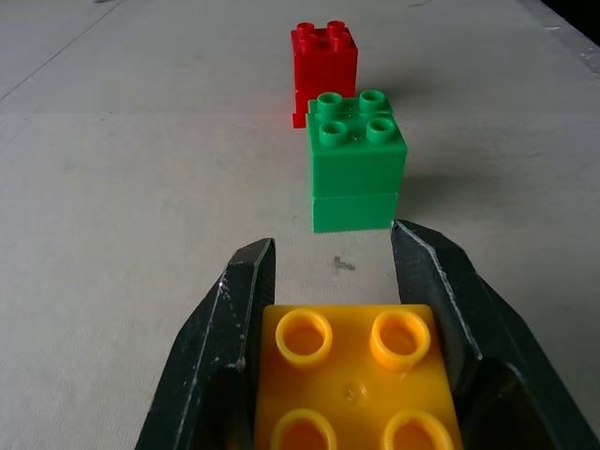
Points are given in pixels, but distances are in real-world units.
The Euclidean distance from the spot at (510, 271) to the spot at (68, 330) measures 151 mm.
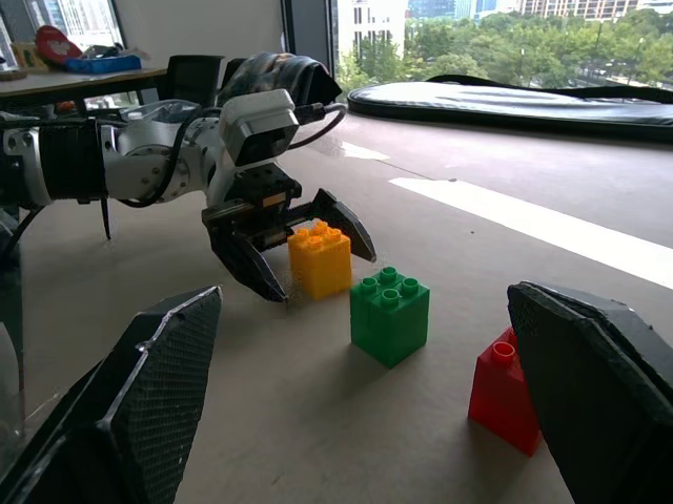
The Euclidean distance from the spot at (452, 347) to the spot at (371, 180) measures 270 mm.
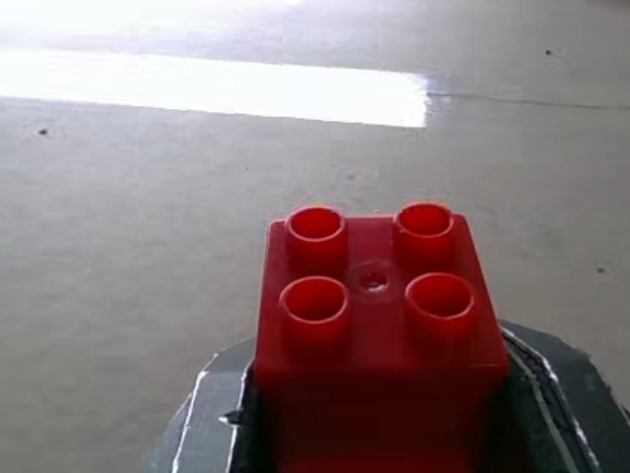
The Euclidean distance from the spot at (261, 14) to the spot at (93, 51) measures 99 mm.
